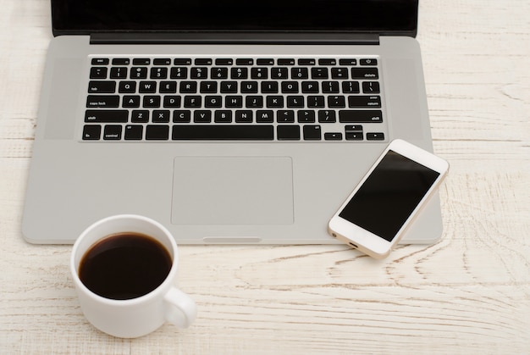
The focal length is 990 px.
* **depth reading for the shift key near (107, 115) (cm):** 90.3
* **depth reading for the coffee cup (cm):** 77.9
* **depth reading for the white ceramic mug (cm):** 75.5
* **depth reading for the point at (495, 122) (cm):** 93.6
